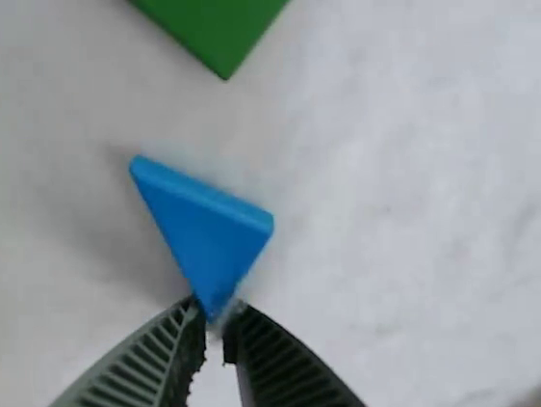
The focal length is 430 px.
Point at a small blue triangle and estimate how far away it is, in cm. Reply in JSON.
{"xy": [215, 231], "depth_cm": 9.7}
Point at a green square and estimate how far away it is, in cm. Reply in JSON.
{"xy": [218, 31], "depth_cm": 7.8}
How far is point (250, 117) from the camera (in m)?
0.093
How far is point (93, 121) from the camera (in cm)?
9.4
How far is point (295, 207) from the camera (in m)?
0.103
